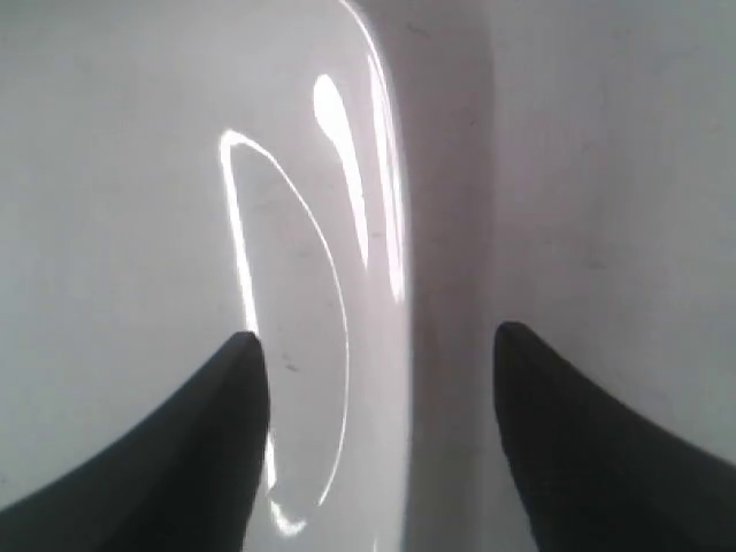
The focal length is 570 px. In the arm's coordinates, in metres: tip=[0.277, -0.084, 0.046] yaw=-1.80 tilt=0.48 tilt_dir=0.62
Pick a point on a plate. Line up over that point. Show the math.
Plate: at (139, 207)
Spot straight below the gripper: (421, 357)
Gap right in the image: about -0.105 m
Gap up in the image: about 0.042 m
Image right, in the arm's axes = (cos(yaw), sin(yaw)) = (cos(-1.80), sin(-1.80)) = (-0.227, -0.974)
Image up, in the arm's axes = (-sin(yaw), cos(yaw)) = (0.974, -0.227)
Move = gap right * image right + gap up * image up = -0.105 * (-0.227, -0.974) + 0.042 * (0.974, -0.227) = (0.065, 0.093) m
Target = tip + move = (0.277, -0.084) + (0.065, 0.093) = (0.342, 0.009) m
Length of the move = sqrt(0.065^2 + 0.093^2) = 0.113 m
Lined up to begin with (within 0.02 m)? 0.113 >= 0.02, so no
